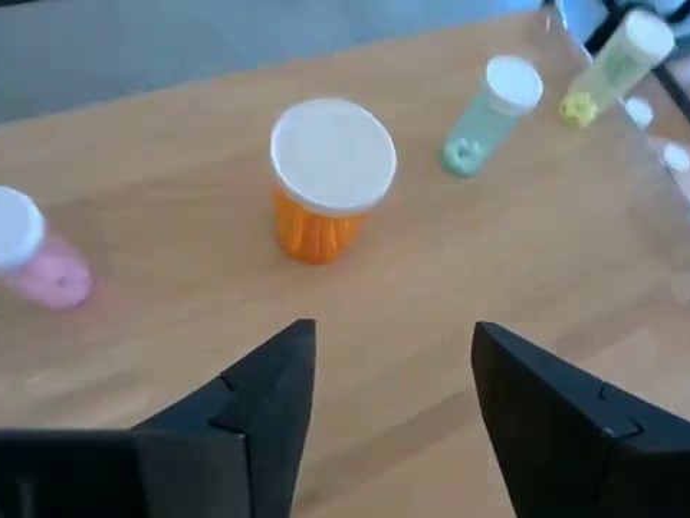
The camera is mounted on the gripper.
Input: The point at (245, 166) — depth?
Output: The depth is 9in.
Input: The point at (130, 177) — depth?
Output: The depth is 9in.
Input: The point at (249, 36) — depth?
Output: The depth is 58in.
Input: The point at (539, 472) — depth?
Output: The depth is 3in.
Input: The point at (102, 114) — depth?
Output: The depth is 9in.
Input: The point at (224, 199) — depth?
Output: The depth is 9in.
